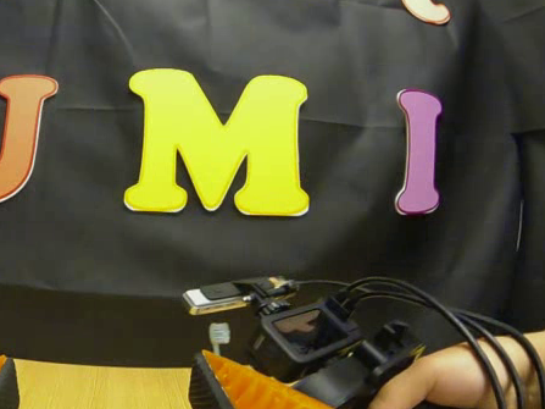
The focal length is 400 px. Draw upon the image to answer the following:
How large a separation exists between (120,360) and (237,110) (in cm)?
57.5

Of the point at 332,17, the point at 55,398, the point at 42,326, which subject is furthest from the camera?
the point at 332,17

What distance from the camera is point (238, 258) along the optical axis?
0.708 m

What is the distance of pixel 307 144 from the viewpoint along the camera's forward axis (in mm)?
763

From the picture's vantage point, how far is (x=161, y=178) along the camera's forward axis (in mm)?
666

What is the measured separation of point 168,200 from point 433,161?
0.621m

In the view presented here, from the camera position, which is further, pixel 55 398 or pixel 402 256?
pixel 402 256

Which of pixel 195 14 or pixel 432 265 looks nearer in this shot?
pixel 195 14

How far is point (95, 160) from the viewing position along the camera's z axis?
624mm

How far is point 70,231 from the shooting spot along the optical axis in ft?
1.955

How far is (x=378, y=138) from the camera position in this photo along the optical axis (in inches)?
32.02

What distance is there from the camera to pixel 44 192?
22.85 inches

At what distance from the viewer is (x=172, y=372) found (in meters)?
0.618

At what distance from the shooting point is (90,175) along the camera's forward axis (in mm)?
619

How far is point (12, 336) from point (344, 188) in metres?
0.706

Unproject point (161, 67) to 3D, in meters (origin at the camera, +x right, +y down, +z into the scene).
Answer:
(-0.193, -0.296, 0.678)

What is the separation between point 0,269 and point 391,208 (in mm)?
787

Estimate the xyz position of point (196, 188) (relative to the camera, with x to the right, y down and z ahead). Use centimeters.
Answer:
(-13.5, -3.2, 68.7)

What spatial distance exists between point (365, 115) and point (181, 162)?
16.28 inches

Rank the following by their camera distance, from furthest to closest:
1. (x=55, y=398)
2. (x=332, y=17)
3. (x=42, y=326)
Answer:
(x=332, y=17), (x=42, y=326), (x=55, y=398)

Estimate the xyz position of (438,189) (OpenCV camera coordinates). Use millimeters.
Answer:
(410, -36, 879)

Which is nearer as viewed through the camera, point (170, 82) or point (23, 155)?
point (23, 155)

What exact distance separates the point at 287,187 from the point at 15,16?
67.2cm
